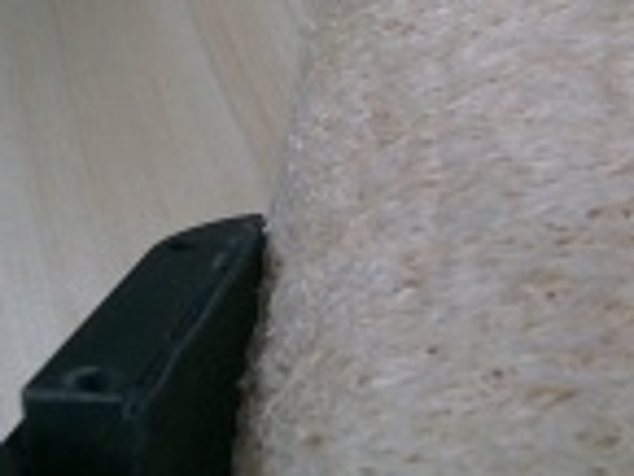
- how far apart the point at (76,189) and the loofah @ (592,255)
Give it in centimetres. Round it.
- 14 cm.
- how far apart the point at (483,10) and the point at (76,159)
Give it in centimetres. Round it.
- 13 cm.
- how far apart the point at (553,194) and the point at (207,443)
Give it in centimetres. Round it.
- 3 cm.
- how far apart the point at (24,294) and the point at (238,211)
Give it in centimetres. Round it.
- 4 cm.
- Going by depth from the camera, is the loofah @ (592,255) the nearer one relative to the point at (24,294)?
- Yes.
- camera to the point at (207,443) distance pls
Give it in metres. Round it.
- 0.08 m.
